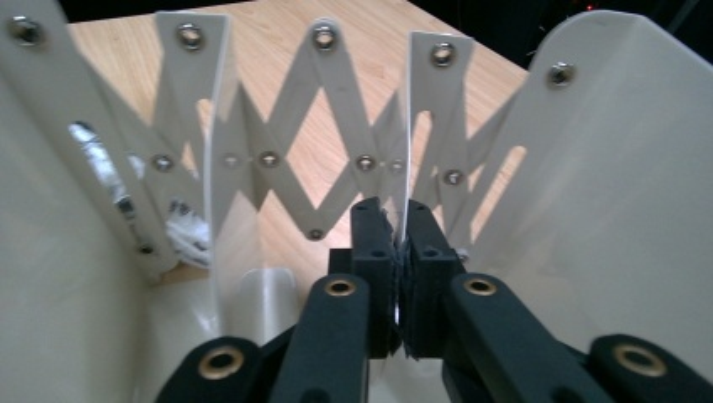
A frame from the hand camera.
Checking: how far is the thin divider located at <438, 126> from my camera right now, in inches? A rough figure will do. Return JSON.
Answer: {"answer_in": 5}
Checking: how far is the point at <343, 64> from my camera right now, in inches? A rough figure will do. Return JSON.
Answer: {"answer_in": 4}
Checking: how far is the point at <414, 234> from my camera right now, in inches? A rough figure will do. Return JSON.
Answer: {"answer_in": 3}
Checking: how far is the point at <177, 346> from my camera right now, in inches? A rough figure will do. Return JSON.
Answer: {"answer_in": 8}
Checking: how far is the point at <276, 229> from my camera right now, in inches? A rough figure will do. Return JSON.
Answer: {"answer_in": 10}
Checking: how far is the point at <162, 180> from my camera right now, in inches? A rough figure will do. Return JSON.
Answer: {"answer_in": 6}
